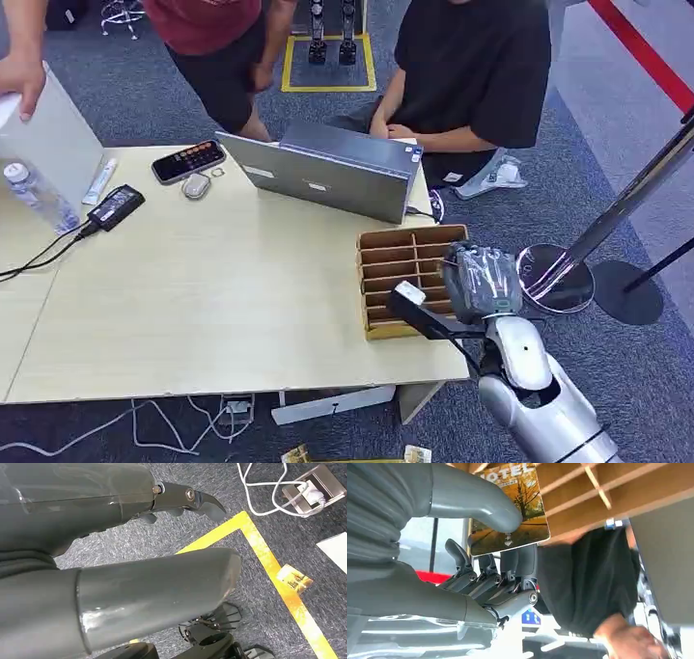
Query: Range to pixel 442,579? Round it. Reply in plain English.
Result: Approximately 72 centimetres.
